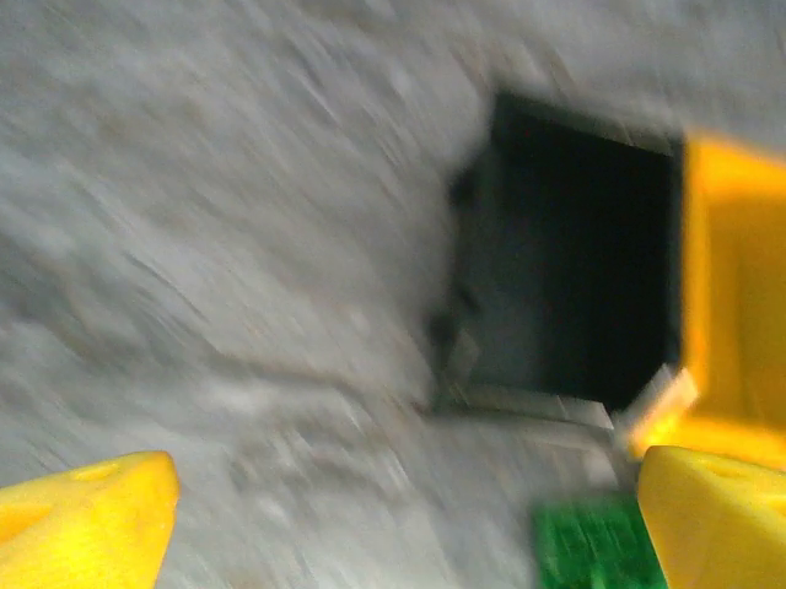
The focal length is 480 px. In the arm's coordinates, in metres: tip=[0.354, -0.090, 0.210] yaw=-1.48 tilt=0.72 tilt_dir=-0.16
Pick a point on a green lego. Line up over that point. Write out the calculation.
Green lego: at (588, 539)
Going straight down, the gripper lands at: (331, 437)
Error right in the image ≈ 0.146 m
Error up in the image ≈ -0.057 m
Image right, in the arm's axes = (cos(yaw), sin(yaw)) = (cos(-1.48), sin(-1.48)) = (0.091, -0.996)
Image up, in the arm's axes = (-sin(yaw), cos(yaw)) = (0.996, 0.091)
Move = error right * image right + error up * image up = 0.146 * (0.091, -0.996) + (-0.057) * (0.996, 0.091) = (-0.043, -0.151) m
New position = tip + move = (0.354, -0.090) + (-0.043, -0.151) = (0.311, -0.241) m
Length of the move = sqrt((-0.043)^2 + (-0.151)^2) = 0.157 m
Already lined up (within 0.02 m)? 0.157 >= 0.02, so no
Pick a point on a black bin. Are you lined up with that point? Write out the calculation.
Black bin: at (577, 295)
Going straight down, the gripper lands at: (331, 437)
Error right in the image ≈ 0.160 m
Error up in the image ≈ 0.092 m
Image right, in the arm's axes = (cos(yaw), sin(yaw)) = (cos(-1.48), sin(-1.48)) = (0.091, -0.996)
Image up, in the arm's axes = (-sin(yaw), cos(yaw)) = (0.996, 0.091)
Move = error right * image right + error up * image up = 0.160 * (0.091, -0.996) + 0.092 * (0.996, 0.091) = (0.106, -0.151) m
New position = tip + move = (0.354, -0.090) + (0.106, -0.151) = (0.460, -0.241) m
Length of the move = sqrt(0.106^2 + (-0.151)^2) = 0.184 m
Lined up (within 0.02 m)? 0.184 >= 0.02, so no
